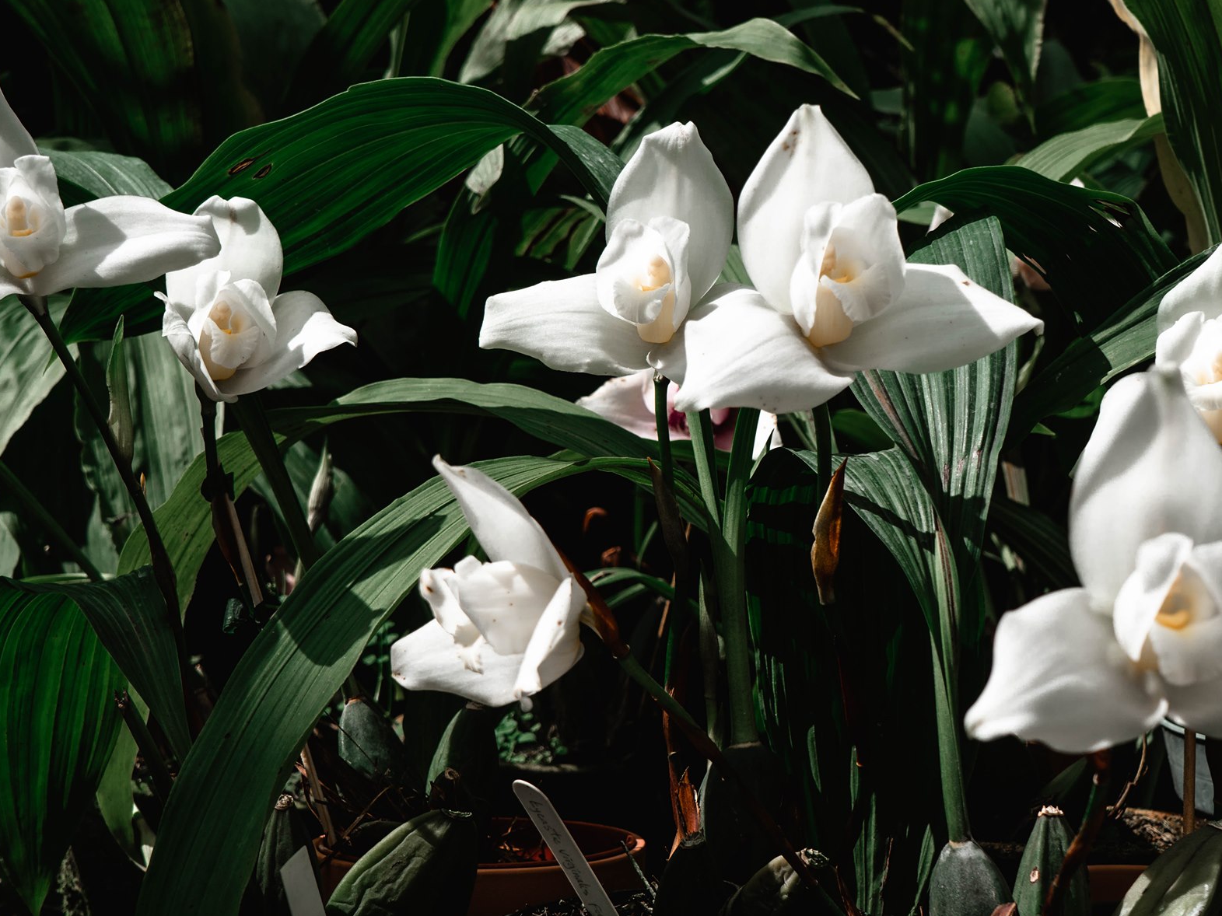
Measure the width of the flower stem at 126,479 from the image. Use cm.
0.5 cm
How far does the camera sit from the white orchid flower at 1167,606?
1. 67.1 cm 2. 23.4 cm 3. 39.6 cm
3
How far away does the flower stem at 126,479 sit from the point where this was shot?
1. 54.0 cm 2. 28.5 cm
1
